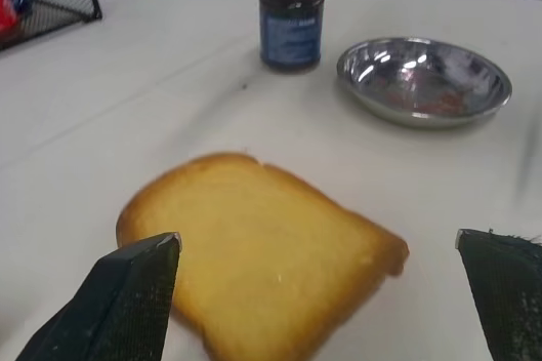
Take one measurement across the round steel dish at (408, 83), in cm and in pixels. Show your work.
Physical size ≈ 13.1 cm
Opposite edges: (343, 83), (510, 83)
Size in pixels = 510 - 343 = 167 px
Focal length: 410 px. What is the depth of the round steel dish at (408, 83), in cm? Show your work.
Distance from the camera = focal length × physical size / size in pixels = 410 × 13.1 / 167 = 32.2 cm
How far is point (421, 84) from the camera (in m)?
0.35
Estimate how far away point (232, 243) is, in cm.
20.3
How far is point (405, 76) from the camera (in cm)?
36.3
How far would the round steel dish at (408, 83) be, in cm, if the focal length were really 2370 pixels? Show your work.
Distance from the camera = focal length × physical size / size in pixels = 2370 × 13.1 / 167 = 185.9 cm
